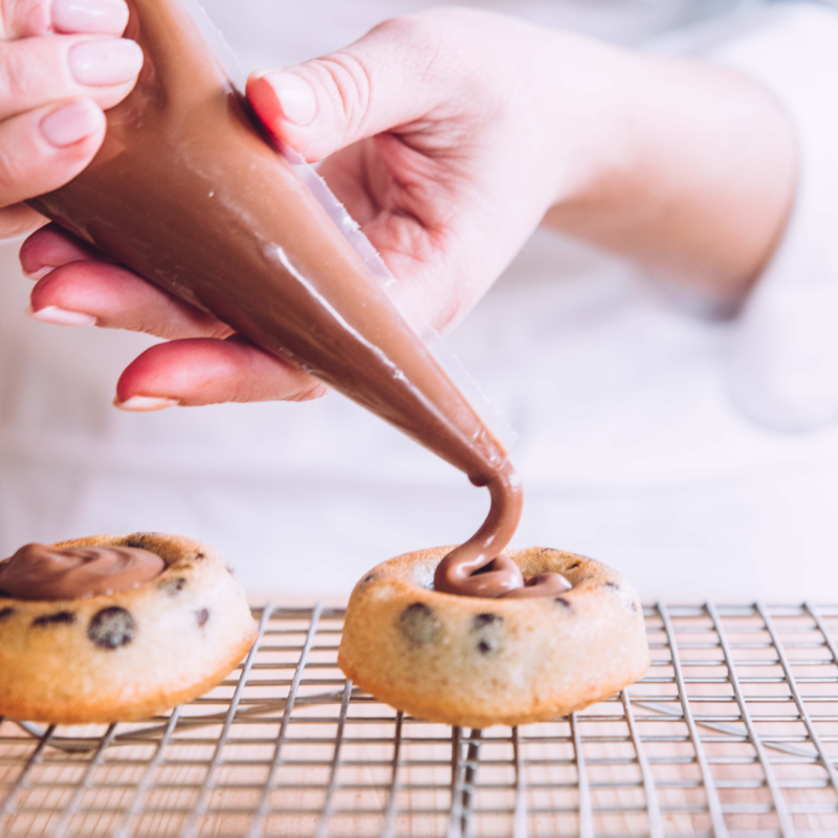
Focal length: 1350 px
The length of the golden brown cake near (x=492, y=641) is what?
0.071 m.

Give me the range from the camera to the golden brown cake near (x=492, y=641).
0.310 m.

